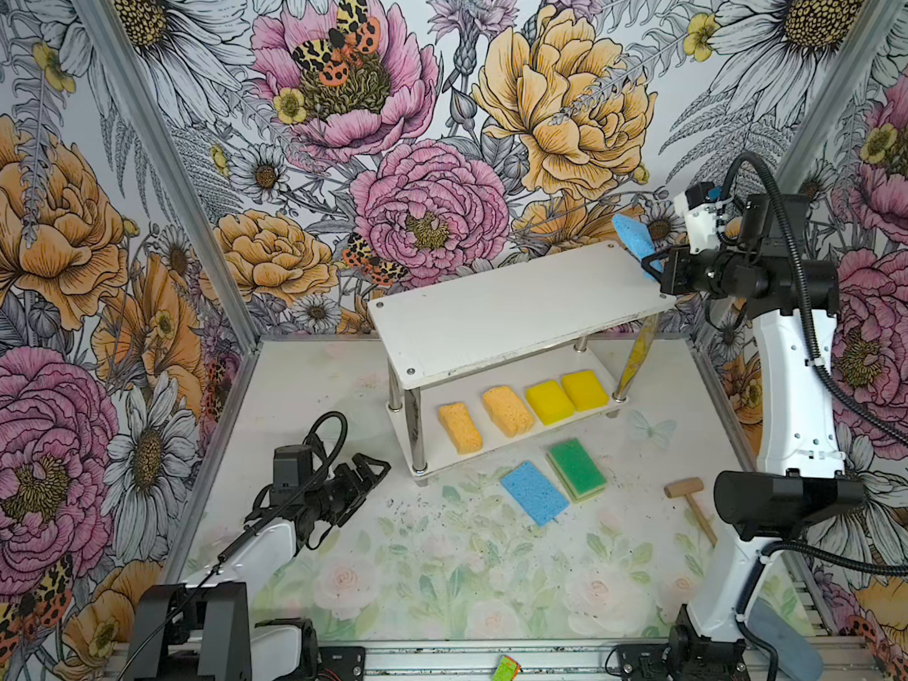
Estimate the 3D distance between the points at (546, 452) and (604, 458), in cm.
12.9
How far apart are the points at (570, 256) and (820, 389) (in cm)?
51.3
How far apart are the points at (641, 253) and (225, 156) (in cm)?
80.0
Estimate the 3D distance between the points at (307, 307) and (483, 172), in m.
0.560
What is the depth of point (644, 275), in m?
0.760
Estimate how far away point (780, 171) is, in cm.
94.6
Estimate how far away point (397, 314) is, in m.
0.797
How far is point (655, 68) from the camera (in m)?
0.824
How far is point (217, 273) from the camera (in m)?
1.099
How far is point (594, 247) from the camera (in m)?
0.927
